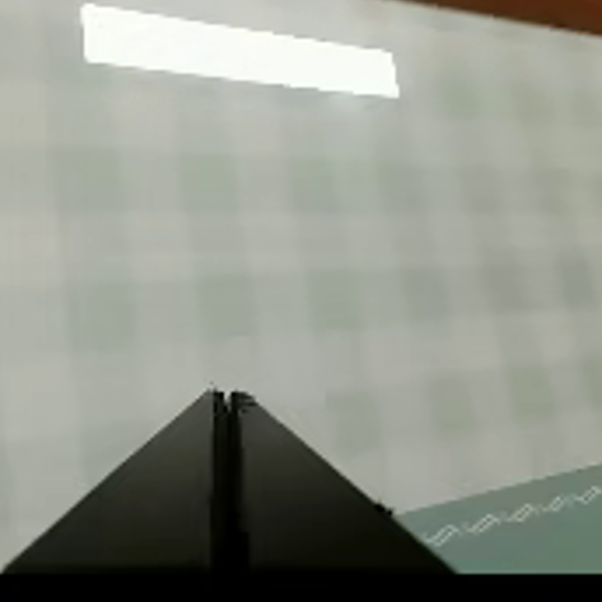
farthest of the spot at pixel x=278, y=313 and the spot at pixel x=449, y=85 = spot at pixel x=449, y=85
range the spot at pixel x=278, y=313 to the spot at pixel x=43, y=250 (m) = 0.15
closer: the spot at pixel x=516, y=215 or the spot at pixel x=8, y=155 = spot at pixel x=8, y=155
deeper of the spot at pixel x=358, y=211 and the spot at pixel x=40, y=232 = spot at pixel x=358, y=211
depth reading for the spot at pixel x=43, y=250 (m) = 0.44
